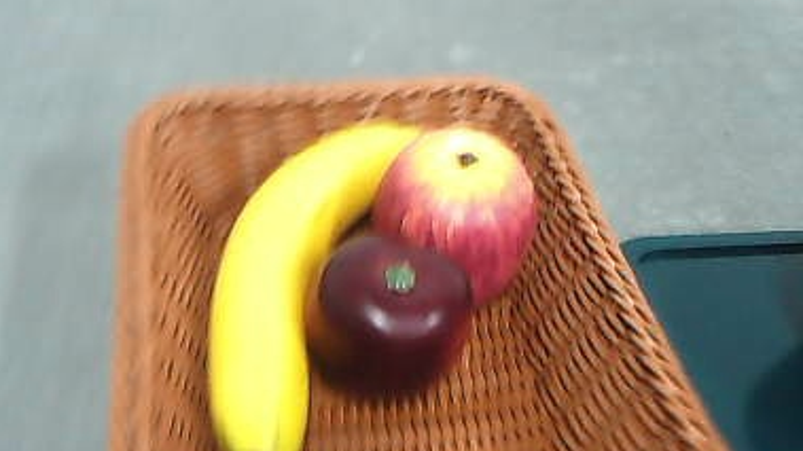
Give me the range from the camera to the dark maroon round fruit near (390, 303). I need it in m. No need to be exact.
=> The dark maroon round fruit near (390, 303) lies at roughly 0.34 metres from the camera.
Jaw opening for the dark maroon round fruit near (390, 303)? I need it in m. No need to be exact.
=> From the image, the width of the dark maroon round fruit near (390, 303) is estimated at 0.06 metres.
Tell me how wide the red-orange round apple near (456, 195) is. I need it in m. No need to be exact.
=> The red-orange round apple near (456, 195) is roughly 0.07 metres across.
